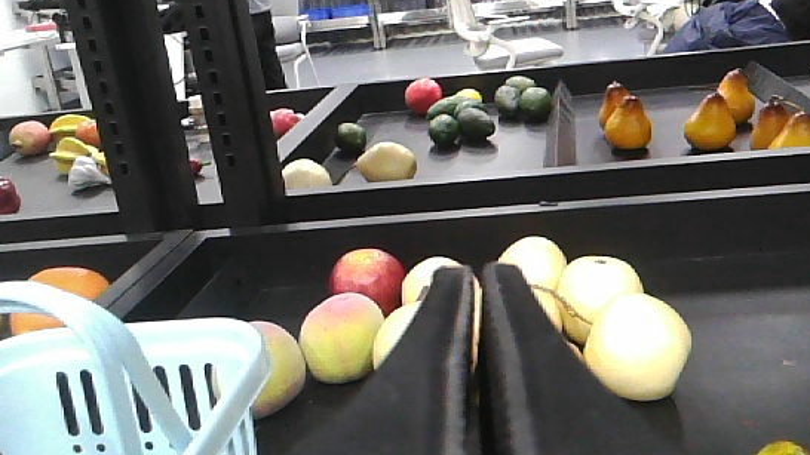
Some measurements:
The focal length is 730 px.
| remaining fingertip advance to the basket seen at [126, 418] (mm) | 144 |
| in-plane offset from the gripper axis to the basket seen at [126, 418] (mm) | 142 left, 148 down |
